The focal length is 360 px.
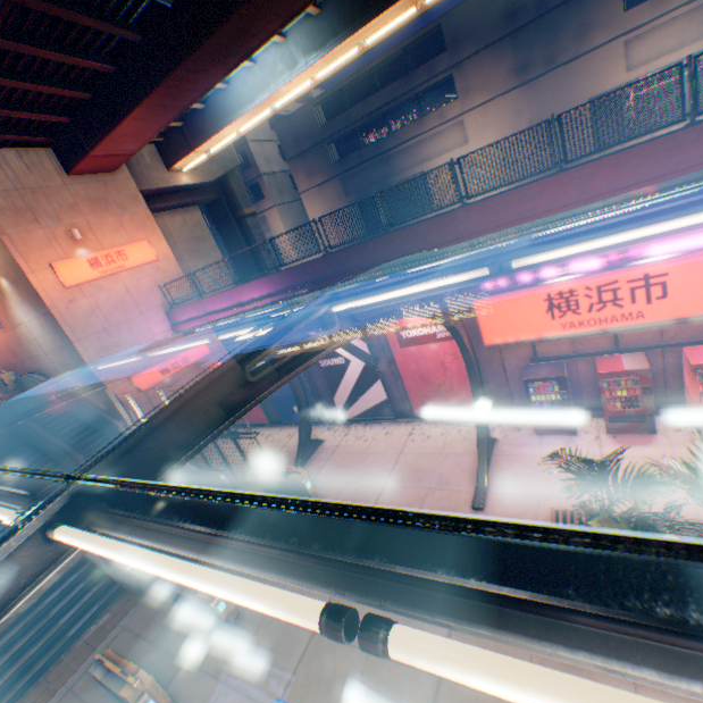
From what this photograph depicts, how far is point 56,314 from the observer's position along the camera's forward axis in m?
14.8

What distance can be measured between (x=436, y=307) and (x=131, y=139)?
14.4 metres

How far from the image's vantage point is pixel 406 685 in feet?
22.0

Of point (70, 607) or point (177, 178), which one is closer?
point (70, 607)

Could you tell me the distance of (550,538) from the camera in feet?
3.20

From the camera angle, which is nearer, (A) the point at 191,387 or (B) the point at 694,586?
(B) the point at 694,586

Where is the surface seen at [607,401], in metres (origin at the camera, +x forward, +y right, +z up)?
(10.11, 7.16, -1.41)

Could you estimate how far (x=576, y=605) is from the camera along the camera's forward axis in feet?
2.73

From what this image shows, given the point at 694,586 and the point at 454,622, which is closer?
the point at 694,586

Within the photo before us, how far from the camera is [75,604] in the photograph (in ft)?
36.8

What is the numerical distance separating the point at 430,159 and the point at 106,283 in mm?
24578

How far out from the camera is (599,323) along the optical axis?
32.1 ft

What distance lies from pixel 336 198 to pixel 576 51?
19.3 meters

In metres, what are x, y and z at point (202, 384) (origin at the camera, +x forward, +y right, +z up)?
(3.26, -1.33, -0.30)

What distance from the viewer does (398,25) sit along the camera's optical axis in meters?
14.1

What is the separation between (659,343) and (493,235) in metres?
6.74

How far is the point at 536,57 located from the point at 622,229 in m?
28.2

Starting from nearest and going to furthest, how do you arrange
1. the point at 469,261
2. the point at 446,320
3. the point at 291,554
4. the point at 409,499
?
the point at 291,554 → the point at 469,261 → the point at 446,320 → the point at 409,499

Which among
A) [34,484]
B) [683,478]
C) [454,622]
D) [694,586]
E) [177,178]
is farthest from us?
[177,178]

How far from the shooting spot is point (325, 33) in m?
13.9

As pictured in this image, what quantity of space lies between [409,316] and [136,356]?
245 inches

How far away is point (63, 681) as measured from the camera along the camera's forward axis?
31.2ft

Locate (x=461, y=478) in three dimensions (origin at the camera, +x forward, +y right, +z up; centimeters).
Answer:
(1079, 329, -380)
